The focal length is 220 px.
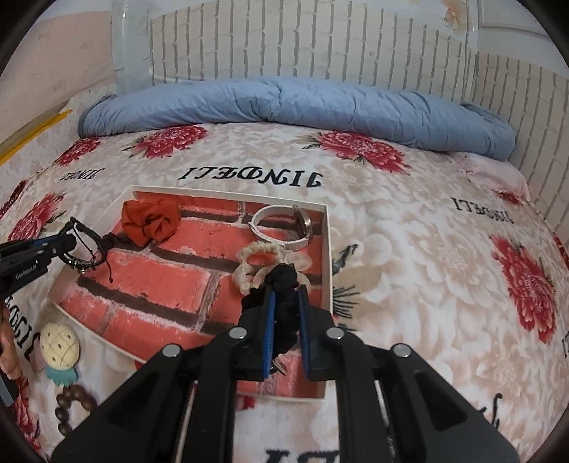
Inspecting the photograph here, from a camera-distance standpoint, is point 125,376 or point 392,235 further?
point 392,235

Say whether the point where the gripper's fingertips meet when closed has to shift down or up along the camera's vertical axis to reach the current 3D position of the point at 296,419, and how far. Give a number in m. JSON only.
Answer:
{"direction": "down", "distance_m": 0.120}

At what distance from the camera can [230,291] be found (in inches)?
8.81

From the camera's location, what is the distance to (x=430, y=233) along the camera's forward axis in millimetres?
306

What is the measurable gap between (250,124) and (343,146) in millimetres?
317

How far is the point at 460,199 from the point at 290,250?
461 mm

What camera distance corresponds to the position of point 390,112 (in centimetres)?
58.5

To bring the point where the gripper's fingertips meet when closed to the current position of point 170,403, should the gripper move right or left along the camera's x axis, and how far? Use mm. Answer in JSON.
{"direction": "left", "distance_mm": 33}

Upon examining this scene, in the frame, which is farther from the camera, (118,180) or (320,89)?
(320,89)

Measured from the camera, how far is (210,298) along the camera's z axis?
21.5 cm

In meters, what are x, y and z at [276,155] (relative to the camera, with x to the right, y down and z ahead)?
(-0.020, -0.174, 0.466)

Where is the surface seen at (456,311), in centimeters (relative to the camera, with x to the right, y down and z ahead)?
(21.6, 9.8, 20.2)

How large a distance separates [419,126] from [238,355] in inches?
31.34

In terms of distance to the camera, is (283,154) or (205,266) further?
(283,154)

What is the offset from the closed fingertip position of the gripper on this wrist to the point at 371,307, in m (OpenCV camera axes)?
(0.094, 0.045, 0.088)

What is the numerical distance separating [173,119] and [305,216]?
27.02 inches

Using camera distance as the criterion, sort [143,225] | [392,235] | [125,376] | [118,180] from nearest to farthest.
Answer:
1. [125,376]
2. [143,225]
3. [392,235]
4. [118,180]

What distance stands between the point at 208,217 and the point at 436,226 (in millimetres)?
380

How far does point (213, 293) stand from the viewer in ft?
0.720

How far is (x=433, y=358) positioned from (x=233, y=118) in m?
0.784

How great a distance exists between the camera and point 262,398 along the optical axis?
14.8cm

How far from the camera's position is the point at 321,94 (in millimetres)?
619

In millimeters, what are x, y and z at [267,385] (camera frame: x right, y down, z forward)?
(-15, 132, 157)

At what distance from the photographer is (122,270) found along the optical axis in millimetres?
223

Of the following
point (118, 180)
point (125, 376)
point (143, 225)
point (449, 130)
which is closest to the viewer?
point (125, 376)

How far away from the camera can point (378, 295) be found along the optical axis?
227 millimetres

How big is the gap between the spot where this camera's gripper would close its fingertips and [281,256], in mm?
108
